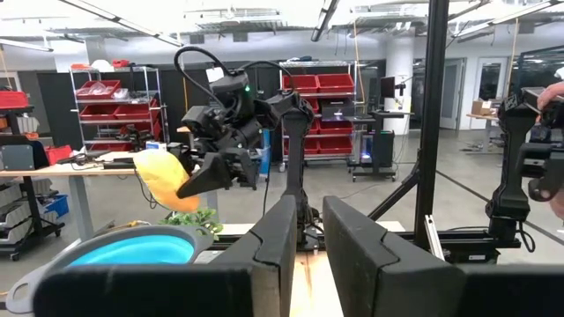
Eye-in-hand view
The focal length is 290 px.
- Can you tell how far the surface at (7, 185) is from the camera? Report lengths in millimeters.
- 2361 mm
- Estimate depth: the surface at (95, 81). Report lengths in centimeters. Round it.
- 450 cm
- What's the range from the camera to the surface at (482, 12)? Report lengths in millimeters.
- 4739 mm
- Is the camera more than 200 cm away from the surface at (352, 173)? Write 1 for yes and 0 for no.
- 1
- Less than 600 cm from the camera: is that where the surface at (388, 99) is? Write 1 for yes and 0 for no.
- 1
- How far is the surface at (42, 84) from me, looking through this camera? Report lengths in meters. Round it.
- 4.50 m
